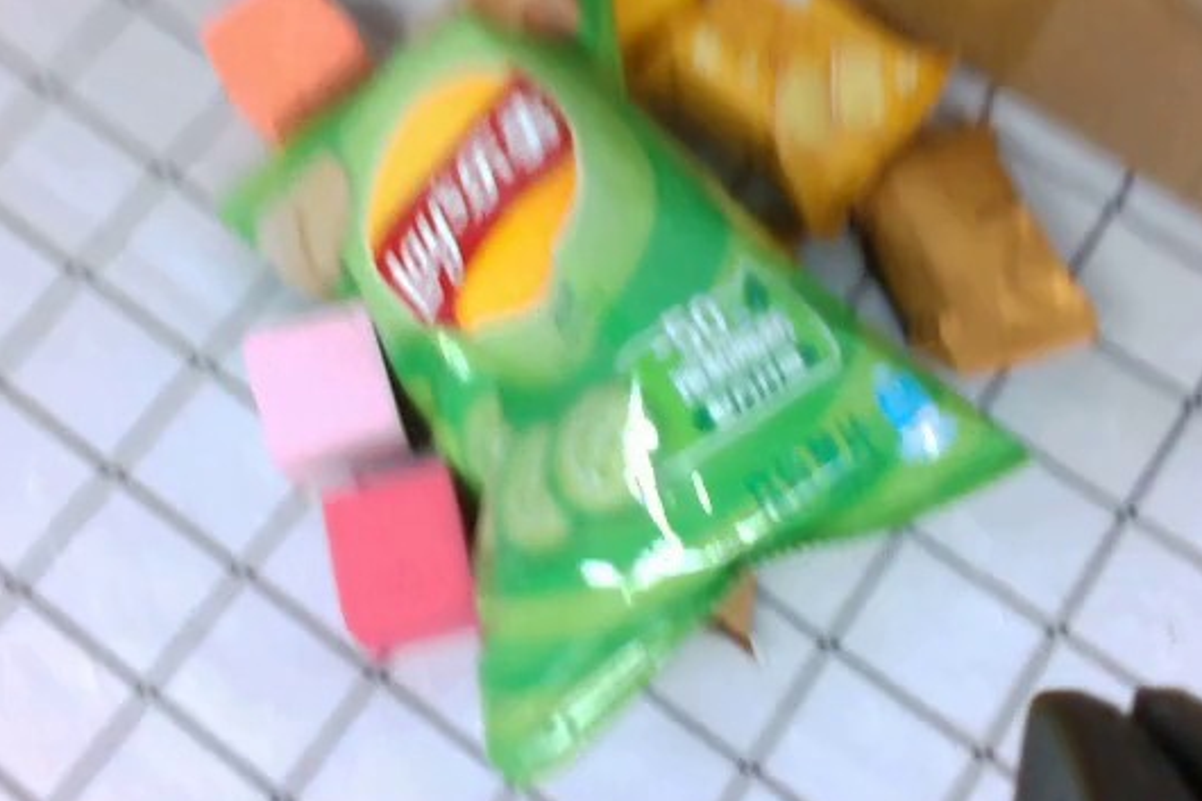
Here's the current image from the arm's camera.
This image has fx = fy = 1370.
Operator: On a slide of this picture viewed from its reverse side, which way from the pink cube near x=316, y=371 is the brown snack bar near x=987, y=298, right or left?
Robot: Left.
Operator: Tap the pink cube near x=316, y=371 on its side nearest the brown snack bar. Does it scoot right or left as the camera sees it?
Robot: Left.
